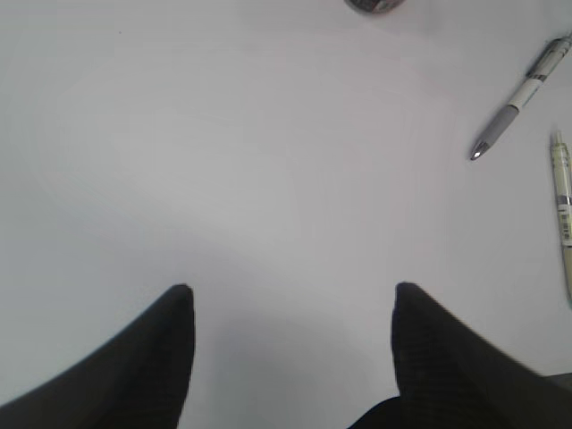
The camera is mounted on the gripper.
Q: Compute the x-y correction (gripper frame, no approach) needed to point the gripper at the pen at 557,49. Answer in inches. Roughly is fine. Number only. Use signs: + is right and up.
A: (+8, +2)
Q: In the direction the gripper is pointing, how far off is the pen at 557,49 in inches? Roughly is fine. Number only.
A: 11
